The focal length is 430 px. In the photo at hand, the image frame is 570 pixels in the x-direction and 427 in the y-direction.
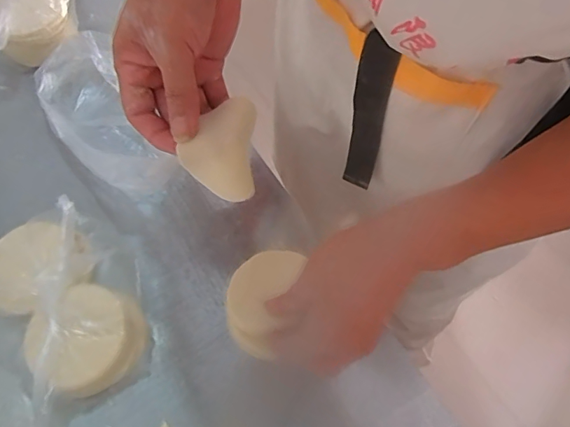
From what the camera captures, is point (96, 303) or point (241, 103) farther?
point (96, 303)

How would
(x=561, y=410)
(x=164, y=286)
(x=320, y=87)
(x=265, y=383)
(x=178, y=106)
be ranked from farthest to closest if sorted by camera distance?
(x=561, y=410)
(x=320, y=87)
(x=164, y=286)
(x=265, y=383)
(x=178, y=106)

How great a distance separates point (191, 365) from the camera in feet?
1.332

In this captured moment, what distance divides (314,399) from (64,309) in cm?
23.7

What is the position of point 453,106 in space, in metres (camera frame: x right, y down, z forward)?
(0.137, -0.087, 0.348)

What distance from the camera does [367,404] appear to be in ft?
1.277

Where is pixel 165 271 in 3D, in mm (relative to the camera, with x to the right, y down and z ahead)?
(-125, 61, 446)

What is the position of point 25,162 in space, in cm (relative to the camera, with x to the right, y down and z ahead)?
(-30.8, -6.0, 50.6)

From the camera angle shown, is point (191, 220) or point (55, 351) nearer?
point (55, 351)

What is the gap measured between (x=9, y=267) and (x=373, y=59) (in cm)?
36.9

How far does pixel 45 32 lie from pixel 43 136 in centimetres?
13.7

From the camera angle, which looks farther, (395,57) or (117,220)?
(117,220)

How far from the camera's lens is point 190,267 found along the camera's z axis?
1.475 ft

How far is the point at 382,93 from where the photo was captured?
1.184 feet

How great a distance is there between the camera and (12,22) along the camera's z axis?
0.526m

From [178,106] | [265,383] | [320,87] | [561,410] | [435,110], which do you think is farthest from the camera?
[561,410]

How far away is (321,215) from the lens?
1.999 ft

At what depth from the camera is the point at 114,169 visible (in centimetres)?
41.2

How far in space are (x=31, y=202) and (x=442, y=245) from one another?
43.7 cm

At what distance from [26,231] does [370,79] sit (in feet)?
1.145

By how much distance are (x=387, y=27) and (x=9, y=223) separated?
0.441 metres

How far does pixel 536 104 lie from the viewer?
0.341 meters

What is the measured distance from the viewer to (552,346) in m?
1.277
